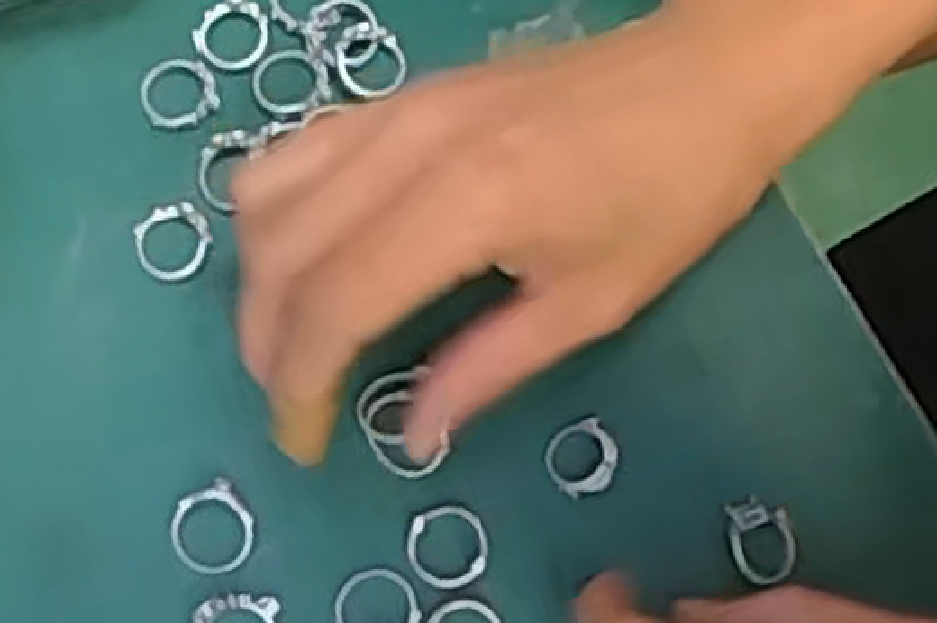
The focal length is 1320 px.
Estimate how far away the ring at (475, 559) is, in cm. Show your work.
Edges: (446, 504), (446, 590)
Physical span: about 2.1 cm
Span in the image = 590 - 504 = 86 px
Distance from the camera = focal length * physical span / span in the image = 1320 * 2.1 / 86 = 32.2 cm
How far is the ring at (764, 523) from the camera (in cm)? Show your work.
Edges: (756, 497), (756, 586)
Physical span: about 2.2 cm
Span in the image = 586 - 497 = 89 px
Distance from the camera = focal length * physical span / span in the image = 1320 * 2.2 / 89 = 32.6 cm
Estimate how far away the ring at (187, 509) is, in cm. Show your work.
Edges: (219, 477), (218, 575)
Physical span: about 2.4 cm
Span in the image = sqrt((219 - 218)^2 + (575 - 477)^2) = 98 px
Distance from the camera = focal length * physical span / span in the image = 1320 * 2.4 / 98 = 32.3 cm
